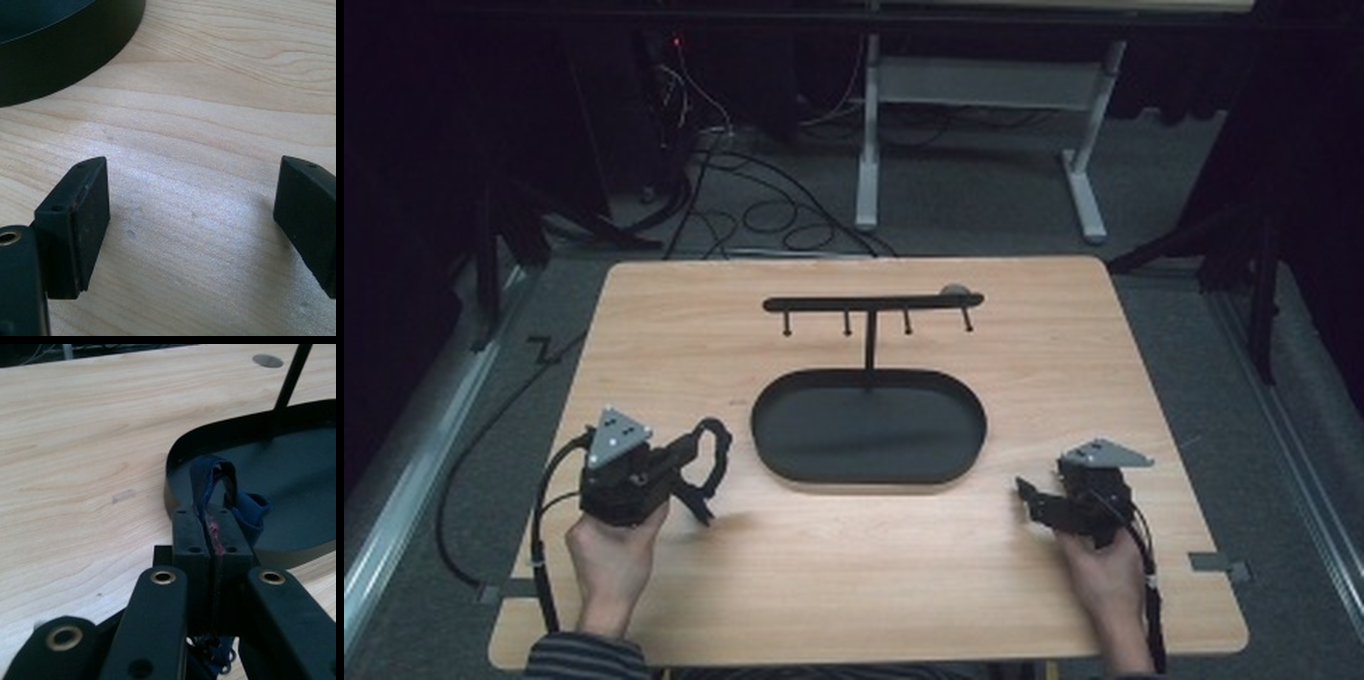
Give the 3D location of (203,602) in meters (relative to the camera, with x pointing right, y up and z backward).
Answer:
(0.010, -0.025, -0.082)

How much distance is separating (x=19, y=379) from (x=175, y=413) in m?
0.205

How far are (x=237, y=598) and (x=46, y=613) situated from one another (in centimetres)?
15.7

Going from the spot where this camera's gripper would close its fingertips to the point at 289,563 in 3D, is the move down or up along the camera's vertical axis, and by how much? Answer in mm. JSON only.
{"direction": "down", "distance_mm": 30}

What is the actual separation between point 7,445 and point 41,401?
84 mm

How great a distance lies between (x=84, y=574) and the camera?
217 millimetres

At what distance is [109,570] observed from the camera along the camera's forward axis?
220mm

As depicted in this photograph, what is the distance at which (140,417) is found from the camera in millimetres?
350

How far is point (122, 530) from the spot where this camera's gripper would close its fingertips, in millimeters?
139

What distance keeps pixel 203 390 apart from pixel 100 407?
14.0 cm

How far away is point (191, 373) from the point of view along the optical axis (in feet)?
1.410

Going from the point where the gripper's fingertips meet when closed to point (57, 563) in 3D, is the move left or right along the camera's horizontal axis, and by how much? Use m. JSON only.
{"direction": "left", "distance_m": 0.090}

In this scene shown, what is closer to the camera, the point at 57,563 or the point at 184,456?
the point at 57,563

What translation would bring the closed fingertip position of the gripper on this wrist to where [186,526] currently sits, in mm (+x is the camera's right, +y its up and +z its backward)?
(-4, 3, 18)

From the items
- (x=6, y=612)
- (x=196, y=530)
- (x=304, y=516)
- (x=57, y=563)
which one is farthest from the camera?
(x=304, y=516)

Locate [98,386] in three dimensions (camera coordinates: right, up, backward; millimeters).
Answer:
(-88, 160, -387)

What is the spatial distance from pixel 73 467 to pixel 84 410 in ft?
0.322

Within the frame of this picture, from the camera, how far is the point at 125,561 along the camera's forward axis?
0.742ft

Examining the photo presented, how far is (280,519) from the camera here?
0.261m

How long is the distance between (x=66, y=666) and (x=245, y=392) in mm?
423

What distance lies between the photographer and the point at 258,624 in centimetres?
6.6

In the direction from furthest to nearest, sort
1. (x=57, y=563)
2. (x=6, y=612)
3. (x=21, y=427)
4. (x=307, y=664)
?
(x=21, y=427) > (x=57, y=563) > (x=6, y=612) > (x=307, y=664)

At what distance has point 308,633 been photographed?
5.4 cm

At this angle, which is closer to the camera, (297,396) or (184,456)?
(184,456)

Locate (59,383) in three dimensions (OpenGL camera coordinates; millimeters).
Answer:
(-137, 162, -384)

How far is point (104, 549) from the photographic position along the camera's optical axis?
23.2cm

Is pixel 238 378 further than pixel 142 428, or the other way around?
pixel 238 378
